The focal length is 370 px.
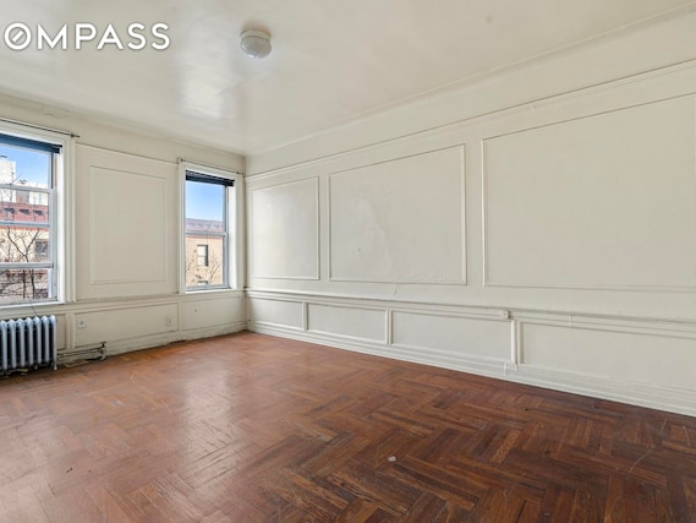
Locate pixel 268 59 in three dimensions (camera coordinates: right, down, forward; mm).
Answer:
(-667, -1688, 3050)

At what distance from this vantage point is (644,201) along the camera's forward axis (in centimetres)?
279

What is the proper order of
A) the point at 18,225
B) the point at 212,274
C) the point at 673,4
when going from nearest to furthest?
the point at 673,4 < the point at 18,225 < the point at 212,274

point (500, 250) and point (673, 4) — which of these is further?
point (500, 250)

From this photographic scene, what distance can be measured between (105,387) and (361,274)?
111 inches

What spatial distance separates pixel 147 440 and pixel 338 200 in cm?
326

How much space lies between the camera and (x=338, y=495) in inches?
70.8

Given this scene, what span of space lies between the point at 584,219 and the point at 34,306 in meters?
5.39

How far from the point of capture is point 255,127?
4.63m

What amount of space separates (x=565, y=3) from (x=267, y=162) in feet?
13.5

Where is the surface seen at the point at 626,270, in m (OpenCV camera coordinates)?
(2.16, 0.07, 2.87)

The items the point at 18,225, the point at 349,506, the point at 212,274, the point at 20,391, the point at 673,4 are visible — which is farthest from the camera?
the point at 212,274

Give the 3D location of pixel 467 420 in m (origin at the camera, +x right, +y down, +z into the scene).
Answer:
(0.85, 1.13, 2.62)

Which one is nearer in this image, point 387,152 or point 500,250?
point 500,250

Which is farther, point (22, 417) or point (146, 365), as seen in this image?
point (146, 365)

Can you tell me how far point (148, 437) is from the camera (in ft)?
7.74

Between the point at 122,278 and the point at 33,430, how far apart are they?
232cm

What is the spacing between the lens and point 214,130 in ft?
15.5

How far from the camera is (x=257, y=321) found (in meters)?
5.77

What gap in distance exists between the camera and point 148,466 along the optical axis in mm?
2037

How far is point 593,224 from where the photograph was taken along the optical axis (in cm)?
300

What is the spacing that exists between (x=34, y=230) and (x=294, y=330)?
10.6ft

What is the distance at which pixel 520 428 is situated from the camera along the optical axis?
2503 mm
